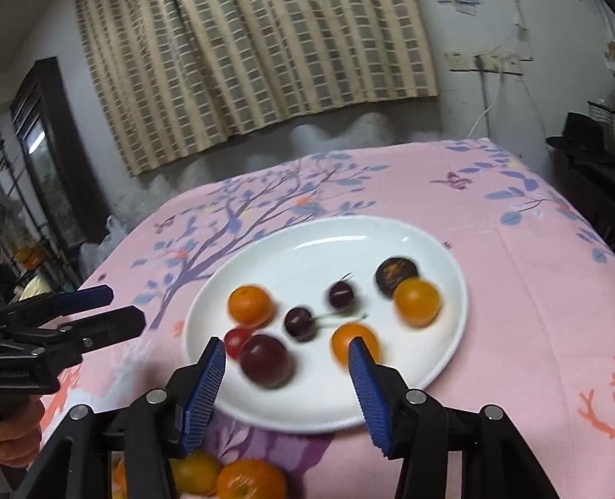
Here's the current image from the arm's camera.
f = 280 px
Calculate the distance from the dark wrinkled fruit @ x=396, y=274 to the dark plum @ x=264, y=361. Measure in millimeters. ~133 mm
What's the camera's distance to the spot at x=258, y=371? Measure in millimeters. ~181 mm
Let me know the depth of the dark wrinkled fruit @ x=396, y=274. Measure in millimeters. ~235 mm
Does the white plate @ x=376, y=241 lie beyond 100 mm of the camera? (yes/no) Yes
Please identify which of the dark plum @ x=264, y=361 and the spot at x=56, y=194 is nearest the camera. The dark plum @ x=264, y=361
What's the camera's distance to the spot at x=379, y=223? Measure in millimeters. ~310 mm
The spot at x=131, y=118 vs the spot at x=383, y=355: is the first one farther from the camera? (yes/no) Yes
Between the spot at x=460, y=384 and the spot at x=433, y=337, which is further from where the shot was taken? The spot at x=433, y=337
